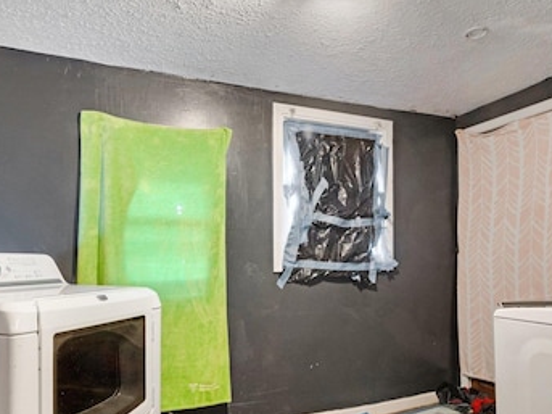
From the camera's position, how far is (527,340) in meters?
1.09

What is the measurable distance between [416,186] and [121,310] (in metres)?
2.21

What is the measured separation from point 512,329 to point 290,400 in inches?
63.2

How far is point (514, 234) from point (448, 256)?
1.74 ft

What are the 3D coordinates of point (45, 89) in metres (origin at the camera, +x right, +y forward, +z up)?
(-1.18, 2.15, 0.59)

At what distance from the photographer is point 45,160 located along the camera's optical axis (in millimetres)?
2104

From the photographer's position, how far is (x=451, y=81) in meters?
2.46

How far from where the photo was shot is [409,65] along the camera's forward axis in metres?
2.26

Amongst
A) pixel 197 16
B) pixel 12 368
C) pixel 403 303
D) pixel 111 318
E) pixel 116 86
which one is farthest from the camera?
pixel 403 303

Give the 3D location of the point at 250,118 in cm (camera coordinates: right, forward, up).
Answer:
(-15, 251, 53)

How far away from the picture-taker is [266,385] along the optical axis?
2317mm

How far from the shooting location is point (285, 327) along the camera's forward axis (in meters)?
2.42

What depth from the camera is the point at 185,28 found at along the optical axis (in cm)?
193

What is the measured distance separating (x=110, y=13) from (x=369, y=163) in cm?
170

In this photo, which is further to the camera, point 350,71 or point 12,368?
point 350,71

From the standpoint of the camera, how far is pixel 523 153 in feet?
8.11

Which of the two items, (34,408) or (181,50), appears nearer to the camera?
(34,408)

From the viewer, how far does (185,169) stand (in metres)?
2.25

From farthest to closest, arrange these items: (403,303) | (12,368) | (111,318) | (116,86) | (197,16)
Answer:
(403,303), (116,86), (197,16), (111,318), (12,368)

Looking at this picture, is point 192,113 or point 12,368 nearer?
point 12,368

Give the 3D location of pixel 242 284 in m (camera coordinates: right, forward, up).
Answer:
(-0.20, 2.37, -0.48)

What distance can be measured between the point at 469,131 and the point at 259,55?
65.5 inches

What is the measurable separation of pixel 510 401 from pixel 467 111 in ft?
7.74
